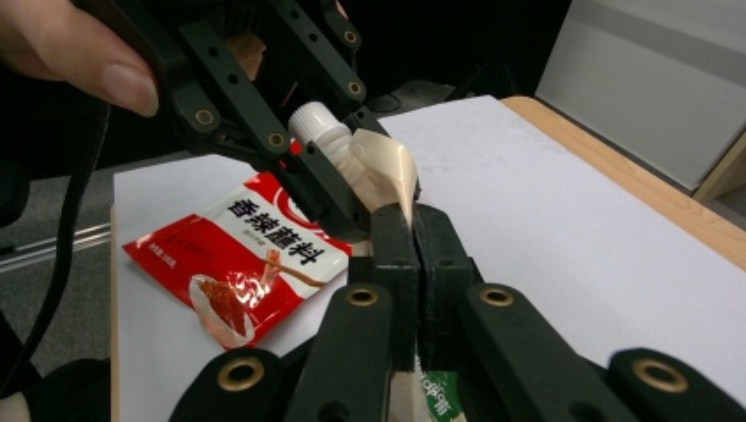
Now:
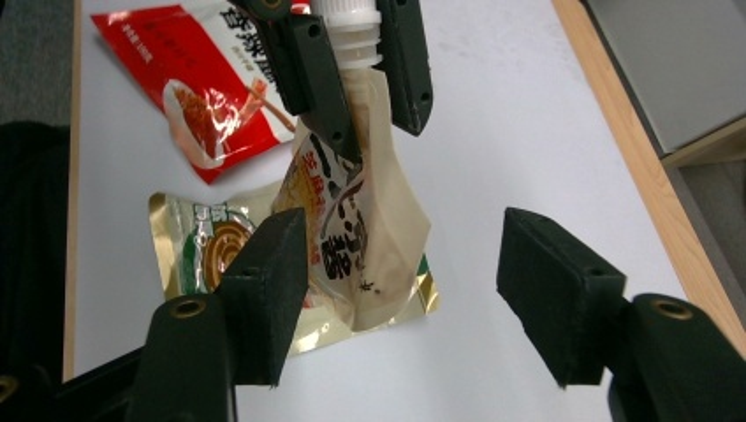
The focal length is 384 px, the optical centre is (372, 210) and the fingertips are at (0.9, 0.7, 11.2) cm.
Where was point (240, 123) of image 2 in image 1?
[262, 293]
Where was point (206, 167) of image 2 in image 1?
[238, 345]
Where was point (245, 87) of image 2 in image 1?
[261, 259]
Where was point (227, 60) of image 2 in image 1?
[241, 243]
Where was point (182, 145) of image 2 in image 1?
[212, 331]
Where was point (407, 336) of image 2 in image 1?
out of view
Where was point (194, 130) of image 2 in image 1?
[221, 314]
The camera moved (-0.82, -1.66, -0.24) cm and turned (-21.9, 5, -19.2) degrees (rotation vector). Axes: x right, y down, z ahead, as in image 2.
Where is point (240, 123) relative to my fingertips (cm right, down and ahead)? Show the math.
In image 1: (262, 293)
Lens distortion: small
Corrected for the turn = (262, 293) rotated by (21.9, -5, 19.2) degrees = (227, 99)
Shift in y = 99 - 123 = -24 px
Pixels from centre = 99 - 210 = -111 px
Depth = (focal length · move down - pixels from centre · move ahead) / shift = (384 · (-1.66) - (-111) · (-0.24)) / (-24) = (-637.44 - 26.64) / (-24) = -664.08 / (-24) = 27.7 cm
Right of the camera = (x - centre x) · depth / focal length = (240 - 372) · 27.7 / 384 = -9.5 cm
Down from the camera = (y - centre y) · depth / focal length = (123 - 210) · 27.7 / 384 = -6.3 cm
From the fingertips = (right, down, depth) - fingertips = (-9.5, -6.3, 27.7) - (0.9, 0.7, 11.2) = (-10.4, -7.0, 16.5) cm
Is that point where the fingertips would close? no
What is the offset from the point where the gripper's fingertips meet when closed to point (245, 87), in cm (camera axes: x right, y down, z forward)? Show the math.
In image 1: (261, 259)
Lens distortion: small, but the parallax is too slight for a reliable depth
Estimated depth ≈ 29.3 cm
Right of the camera = (x - centre x) · depth / focal length = (245 - 372) · 29.3 / 384 = -9.7 cm
Down from the camera = (y - centre y) · depth / focal length = (87 - 210) · 29.3 / 384 = -9.4 cm
From the fingertips = (right, down, depth) - fingertips = (-9.7, -9.4, 29.3) - (0.9, 0.7, 11.2) = (-10.6, -10.1, 18.1) cm
Is that point where the fingertips would close? no
